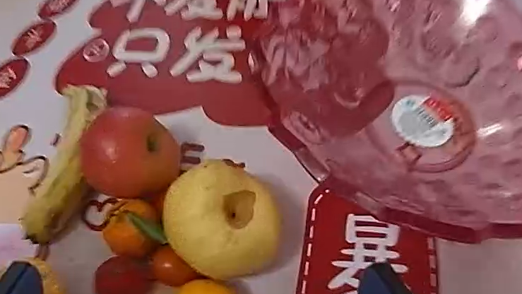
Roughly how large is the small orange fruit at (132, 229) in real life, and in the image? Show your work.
Real size: about 3.6 cm
Edge pixels: (113, 210), (152, 249)
Size in pixels = sqrt((152 - 113)^2 + (249 - 210)^2) = 55 px
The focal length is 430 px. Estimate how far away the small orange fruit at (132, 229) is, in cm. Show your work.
Depth = focal length * real size / size in pixels = 430 * 3.6 / 55 = 28.1 cm
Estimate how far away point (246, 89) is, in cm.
37.3
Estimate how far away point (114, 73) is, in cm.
41.1
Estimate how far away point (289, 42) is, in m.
0.321
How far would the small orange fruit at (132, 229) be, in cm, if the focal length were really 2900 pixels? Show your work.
Depth = focal length * real size / size in pixels = 2900 * 3.6 / 55 = 189.8 cm
